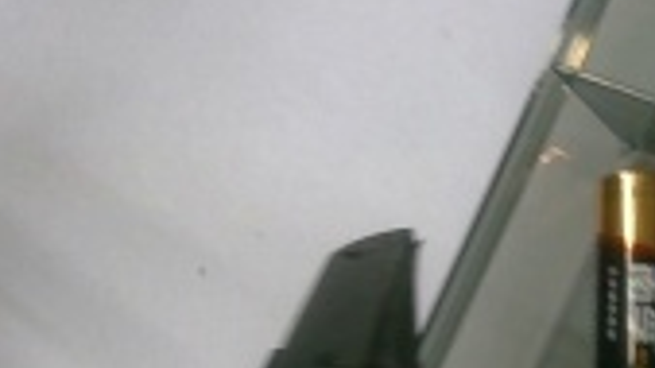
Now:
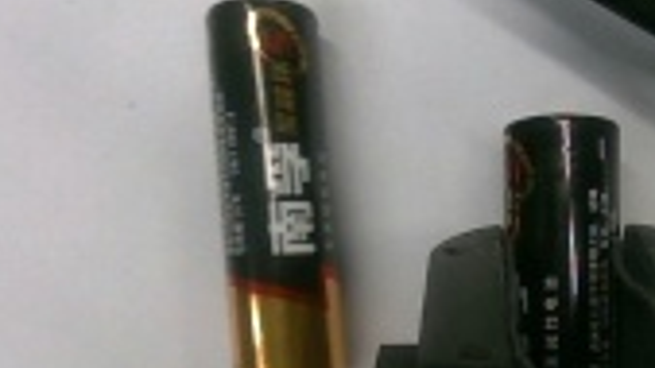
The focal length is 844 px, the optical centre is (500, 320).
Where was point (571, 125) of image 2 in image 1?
moved
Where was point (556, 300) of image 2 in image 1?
moved
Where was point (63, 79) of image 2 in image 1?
out of view
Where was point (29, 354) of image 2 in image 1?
out of view
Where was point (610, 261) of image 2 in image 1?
on the gripper
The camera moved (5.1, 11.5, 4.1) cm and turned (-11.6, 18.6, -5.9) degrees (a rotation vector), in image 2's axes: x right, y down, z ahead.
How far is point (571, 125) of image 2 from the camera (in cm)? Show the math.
Same point in image 1: it moved, so can't triangulate
Depth by eye: about 9.1 cm
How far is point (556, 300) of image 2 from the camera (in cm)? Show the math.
Same point in image 1: it moved, so can't triangulate
Depth by eye: about 9.3 cm
